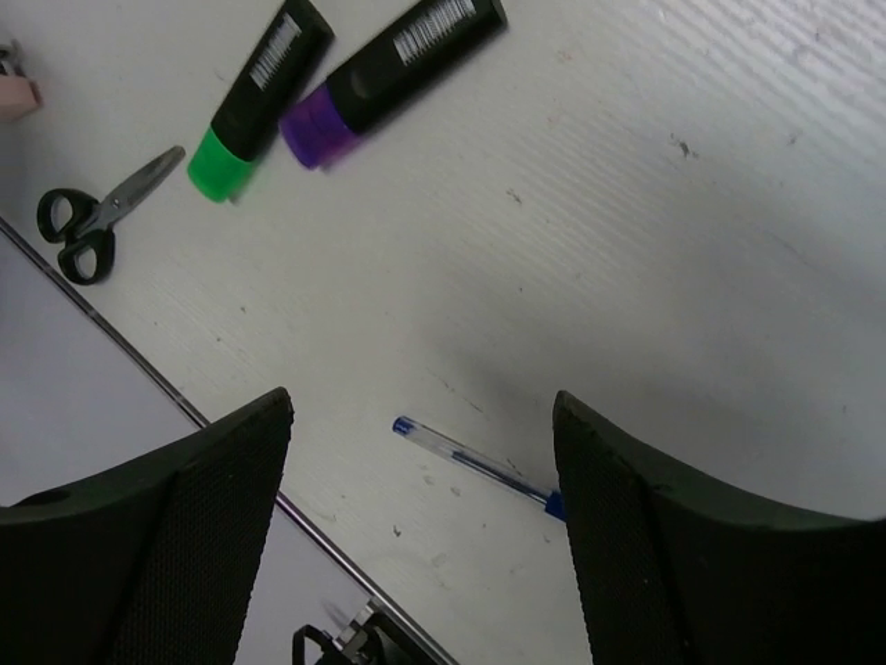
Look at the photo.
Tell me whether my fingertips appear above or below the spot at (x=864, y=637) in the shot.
above
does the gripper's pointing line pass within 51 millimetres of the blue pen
no
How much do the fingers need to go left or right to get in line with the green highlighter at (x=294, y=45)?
left 57 millimetres
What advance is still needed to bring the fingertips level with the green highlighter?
156 millimetres
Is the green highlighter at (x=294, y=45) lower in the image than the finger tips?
no
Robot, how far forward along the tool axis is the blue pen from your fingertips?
55 millimetres
